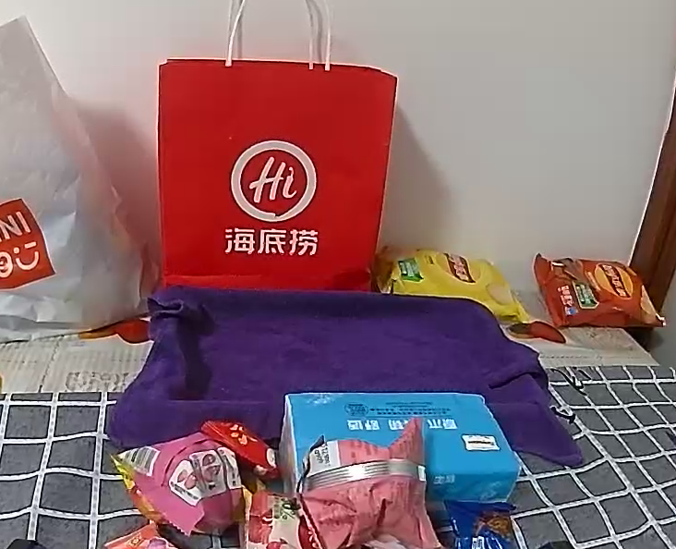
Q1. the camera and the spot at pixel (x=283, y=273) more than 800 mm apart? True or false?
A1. False.

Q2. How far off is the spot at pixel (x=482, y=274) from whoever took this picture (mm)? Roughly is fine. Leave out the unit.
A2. 711

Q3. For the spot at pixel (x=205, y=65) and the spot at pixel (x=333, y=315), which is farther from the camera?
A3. spot at pixel (x=333, y=315)

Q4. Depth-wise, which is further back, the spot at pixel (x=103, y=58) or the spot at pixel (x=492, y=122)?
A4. spot at pixel (x=492, y=122)

